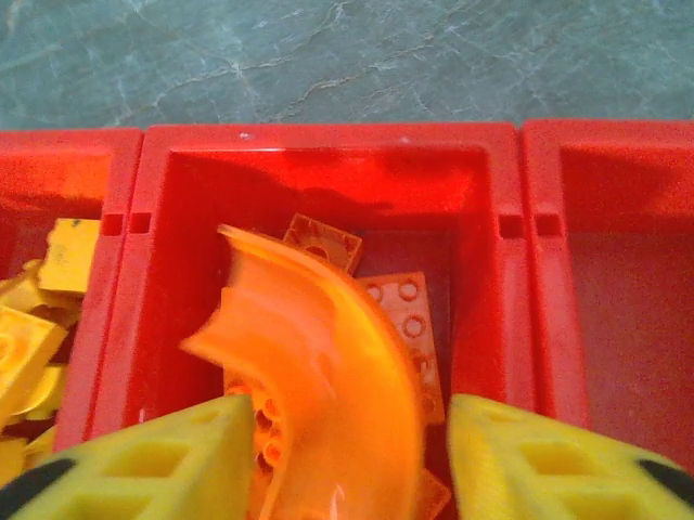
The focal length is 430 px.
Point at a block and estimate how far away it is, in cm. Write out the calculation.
Position in the image: (319, 238)
Opposite edges: (290, 224), (360, 258)
Size in pixels = sqrt((360 - 290)^2 + (258 - 224)^2) = 78 px
Actual size: about 3.3 cm
Distance = focal length * actual size / size in pixels = 430 * 3.3 / 78 = 18.2 cm
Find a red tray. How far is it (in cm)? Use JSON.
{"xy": [611, 184], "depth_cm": 14.3}
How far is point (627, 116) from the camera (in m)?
0.211
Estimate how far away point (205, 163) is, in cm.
13.9
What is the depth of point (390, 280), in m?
0.181
